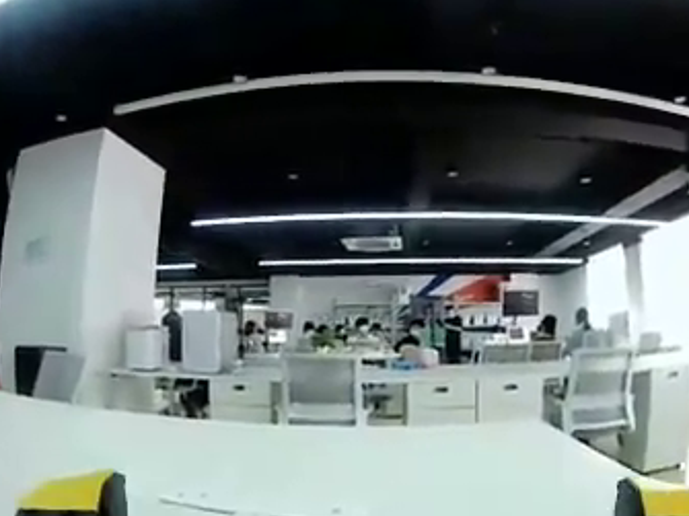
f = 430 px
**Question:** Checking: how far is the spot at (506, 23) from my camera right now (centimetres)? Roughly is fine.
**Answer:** 230 cm

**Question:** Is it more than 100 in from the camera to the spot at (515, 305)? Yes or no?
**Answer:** yes

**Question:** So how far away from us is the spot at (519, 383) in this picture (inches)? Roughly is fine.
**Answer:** 92 in

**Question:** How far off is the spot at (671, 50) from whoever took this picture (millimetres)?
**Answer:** 2131 mm

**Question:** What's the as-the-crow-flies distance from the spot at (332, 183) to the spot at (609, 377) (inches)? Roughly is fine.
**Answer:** 133 in

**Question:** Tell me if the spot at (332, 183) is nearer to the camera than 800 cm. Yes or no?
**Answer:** yes

